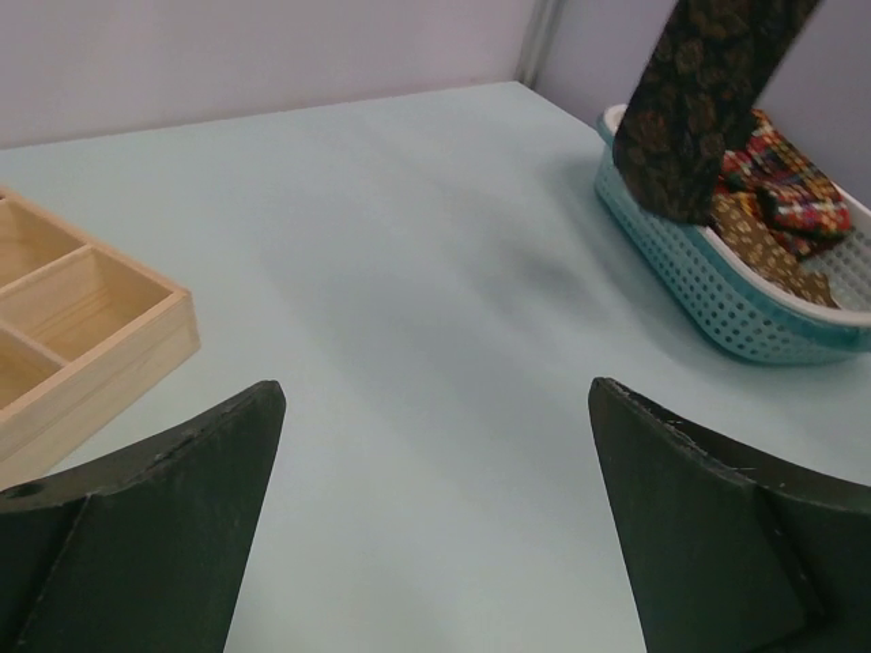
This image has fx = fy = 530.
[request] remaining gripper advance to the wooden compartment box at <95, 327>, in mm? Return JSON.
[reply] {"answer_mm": 145}
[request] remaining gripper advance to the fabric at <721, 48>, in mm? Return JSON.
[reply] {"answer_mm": 222}
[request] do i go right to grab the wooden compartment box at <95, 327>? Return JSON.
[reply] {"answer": false}
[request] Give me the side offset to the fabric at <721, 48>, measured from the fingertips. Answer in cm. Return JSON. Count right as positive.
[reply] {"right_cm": 16.2}
